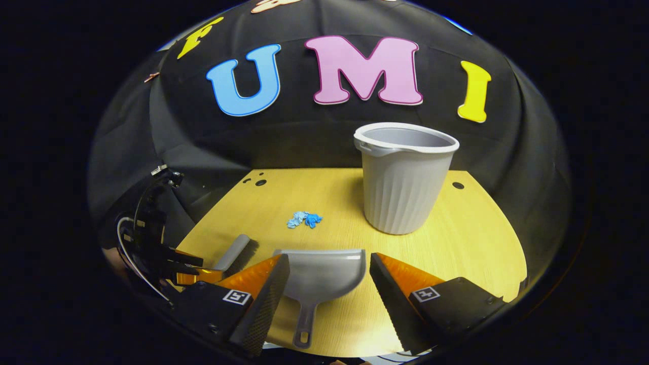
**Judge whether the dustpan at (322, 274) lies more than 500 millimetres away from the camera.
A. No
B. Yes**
A

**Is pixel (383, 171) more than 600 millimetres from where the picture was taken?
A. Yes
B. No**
B

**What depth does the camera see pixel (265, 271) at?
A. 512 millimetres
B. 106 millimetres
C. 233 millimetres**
B

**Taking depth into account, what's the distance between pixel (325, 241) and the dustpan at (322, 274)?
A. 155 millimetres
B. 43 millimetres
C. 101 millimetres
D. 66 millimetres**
C

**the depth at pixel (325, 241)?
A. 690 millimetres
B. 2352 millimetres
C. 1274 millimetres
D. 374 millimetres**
D

